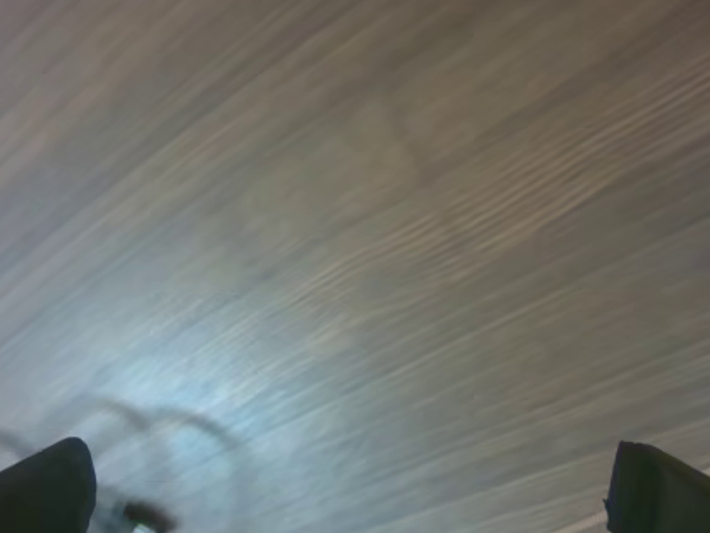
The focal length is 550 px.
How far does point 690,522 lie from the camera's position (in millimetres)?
74

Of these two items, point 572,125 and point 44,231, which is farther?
point 44,231

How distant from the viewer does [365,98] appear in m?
0.276

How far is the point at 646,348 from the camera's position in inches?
8.99

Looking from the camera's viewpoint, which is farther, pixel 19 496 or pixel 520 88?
pixel 520 88

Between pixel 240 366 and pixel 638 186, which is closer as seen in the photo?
pixel 638 186

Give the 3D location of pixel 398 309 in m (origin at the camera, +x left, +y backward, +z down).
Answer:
(-0.021, -0.266, 0.021)

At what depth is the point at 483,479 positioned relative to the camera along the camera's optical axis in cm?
25.0

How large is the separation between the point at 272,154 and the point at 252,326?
9.3 cm

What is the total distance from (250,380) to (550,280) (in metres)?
0.162

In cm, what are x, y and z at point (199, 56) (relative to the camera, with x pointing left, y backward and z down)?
(8.8, -31.2, -12.0)

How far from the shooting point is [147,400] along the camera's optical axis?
1.041 feet

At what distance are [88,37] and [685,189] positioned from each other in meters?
0.344

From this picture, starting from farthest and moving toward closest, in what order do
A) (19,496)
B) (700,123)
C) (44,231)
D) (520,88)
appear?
(44,231), (520,88), (700,123), (19,496)

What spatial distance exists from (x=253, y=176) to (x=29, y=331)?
0.187 meters

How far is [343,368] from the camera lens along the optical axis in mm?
275

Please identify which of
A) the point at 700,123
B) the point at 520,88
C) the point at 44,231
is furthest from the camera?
the point at 44,231

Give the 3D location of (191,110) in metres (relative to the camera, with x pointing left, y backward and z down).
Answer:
(0.093, -0.312, -0.089)

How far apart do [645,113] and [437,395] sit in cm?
15.4

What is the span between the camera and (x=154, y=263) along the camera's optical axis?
1.045 feet

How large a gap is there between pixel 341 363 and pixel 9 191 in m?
0.257

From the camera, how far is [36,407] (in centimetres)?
34.8

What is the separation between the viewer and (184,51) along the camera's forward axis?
31.6 cm
